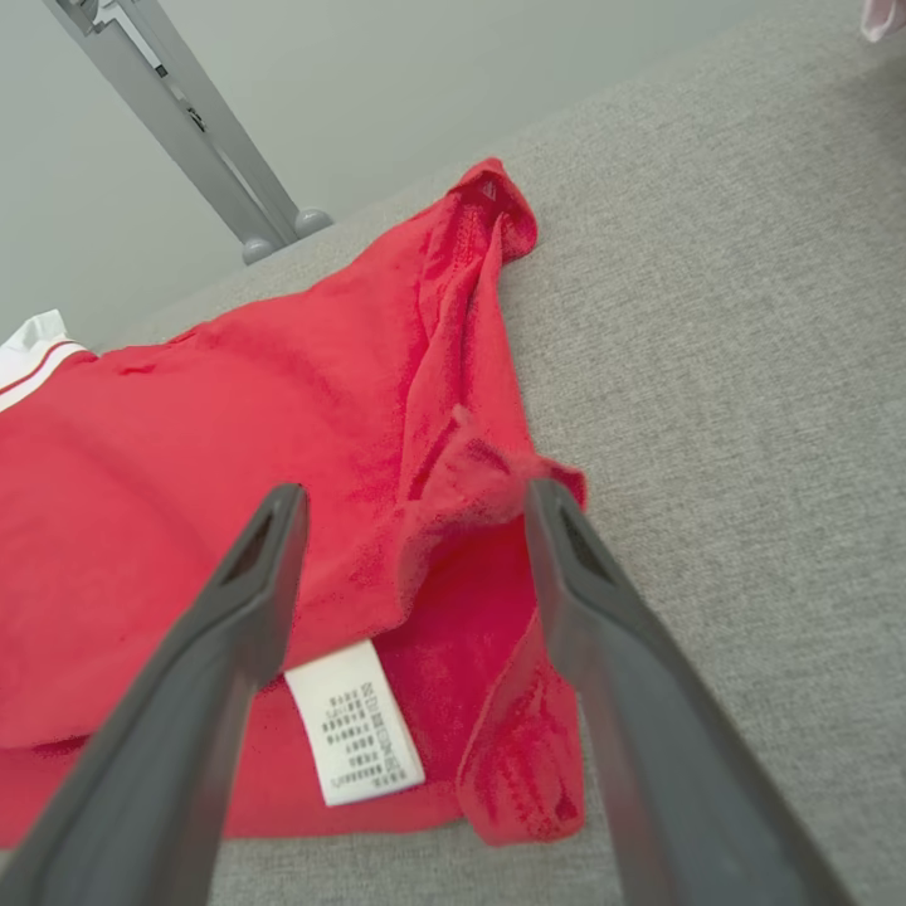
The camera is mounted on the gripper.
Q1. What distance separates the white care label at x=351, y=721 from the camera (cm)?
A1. 14.5 centimeters.

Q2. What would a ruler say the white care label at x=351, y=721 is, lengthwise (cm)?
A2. 3.3 centimeters.

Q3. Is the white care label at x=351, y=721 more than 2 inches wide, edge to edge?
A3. No.

